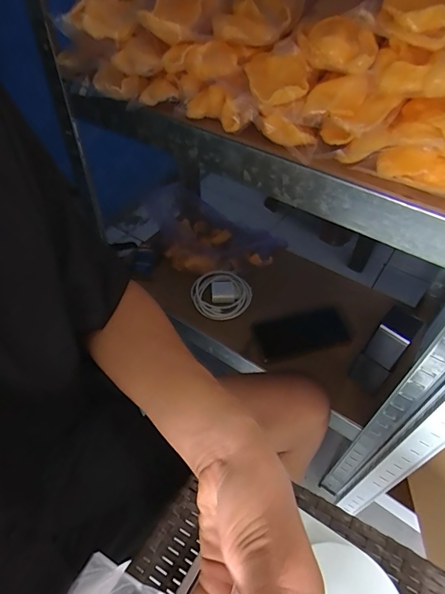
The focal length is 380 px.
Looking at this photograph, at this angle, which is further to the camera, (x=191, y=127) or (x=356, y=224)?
(x=191, y=127)

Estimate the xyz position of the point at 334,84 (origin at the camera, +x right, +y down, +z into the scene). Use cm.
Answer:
(10.1, -19.3, 34.8)

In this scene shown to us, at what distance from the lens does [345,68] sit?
1.107 feet

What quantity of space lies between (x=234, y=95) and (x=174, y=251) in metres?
0.425

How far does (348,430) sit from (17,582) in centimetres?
47.8

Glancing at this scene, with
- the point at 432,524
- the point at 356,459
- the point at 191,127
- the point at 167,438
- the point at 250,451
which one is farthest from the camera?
the point at 356,459

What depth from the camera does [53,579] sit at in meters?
0.378

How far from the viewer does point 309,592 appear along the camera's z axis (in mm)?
211

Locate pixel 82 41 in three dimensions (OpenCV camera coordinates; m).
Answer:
(-0.157, -0.286, 0.431)

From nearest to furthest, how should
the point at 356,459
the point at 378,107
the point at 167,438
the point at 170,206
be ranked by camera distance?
the point at 167,438 → the point at 378,107 → the point at 356,459 → the point at 170,206

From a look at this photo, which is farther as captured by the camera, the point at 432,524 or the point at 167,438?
the point at 432,524

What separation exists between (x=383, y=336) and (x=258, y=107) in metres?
0.349

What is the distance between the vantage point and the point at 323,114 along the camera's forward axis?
1.149 ft

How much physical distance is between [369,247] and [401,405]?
2.452ft

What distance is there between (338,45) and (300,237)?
3.511ft

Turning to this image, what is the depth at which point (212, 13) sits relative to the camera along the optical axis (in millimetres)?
367

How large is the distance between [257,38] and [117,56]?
0.520ft

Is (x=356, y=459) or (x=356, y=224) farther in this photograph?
(x=356, y=459)

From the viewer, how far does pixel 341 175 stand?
1.194 feet

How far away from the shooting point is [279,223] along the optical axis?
4.606 ft

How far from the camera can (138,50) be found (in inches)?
15.63

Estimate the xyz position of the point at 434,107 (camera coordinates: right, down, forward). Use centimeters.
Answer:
(17.5, -15.7, 31.7)

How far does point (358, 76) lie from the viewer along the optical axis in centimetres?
32.8
